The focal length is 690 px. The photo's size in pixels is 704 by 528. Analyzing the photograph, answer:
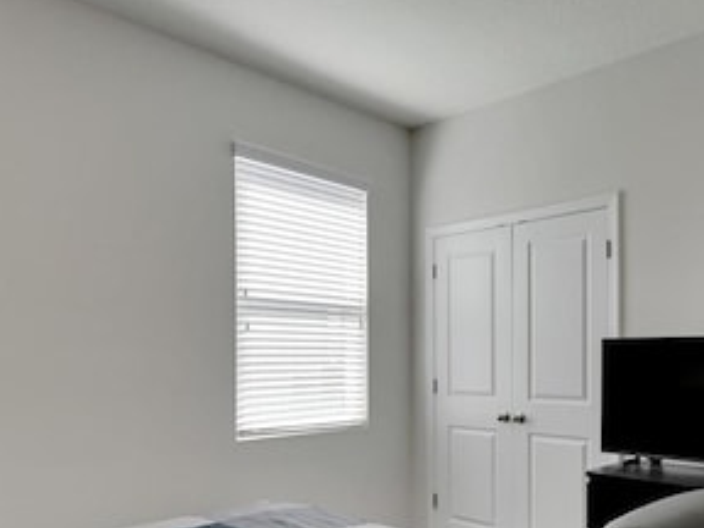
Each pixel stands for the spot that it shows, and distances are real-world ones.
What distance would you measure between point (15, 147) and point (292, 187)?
1375mm

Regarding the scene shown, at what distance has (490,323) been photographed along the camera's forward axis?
3999 mm

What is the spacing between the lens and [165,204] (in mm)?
3449

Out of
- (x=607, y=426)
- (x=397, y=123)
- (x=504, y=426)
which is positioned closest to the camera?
(x=607, y=426)

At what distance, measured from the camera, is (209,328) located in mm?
3525

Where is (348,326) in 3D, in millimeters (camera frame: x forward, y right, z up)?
(4150, -1, -390)

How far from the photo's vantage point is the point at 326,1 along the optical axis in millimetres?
3133

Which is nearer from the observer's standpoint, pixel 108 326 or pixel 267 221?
pixel 108 326

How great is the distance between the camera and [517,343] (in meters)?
3.84

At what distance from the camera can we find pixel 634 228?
336 cm

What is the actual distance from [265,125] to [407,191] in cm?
110

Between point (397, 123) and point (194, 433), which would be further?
point (397, 123)

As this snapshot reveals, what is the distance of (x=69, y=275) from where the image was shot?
3.12 meters

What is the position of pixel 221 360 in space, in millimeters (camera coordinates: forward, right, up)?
(3549, -638, -504)

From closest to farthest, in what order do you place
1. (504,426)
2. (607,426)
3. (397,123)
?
(607,426) → (504,426) → (397,123)

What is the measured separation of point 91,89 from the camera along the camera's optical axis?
10.8 ft

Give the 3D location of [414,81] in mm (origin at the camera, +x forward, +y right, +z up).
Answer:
(3900, 369, 978)

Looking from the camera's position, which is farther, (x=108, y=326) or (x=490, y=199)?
(x=490, y=199)

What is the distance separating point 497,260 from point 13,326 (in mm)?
2455

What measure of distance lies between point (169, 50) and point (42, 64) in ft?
1.97

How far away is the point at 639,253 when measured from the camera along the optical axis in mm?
3325

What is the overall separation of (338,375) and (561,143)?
1.84 meters

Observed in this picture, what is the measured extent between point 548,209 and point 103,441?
252 centimetres
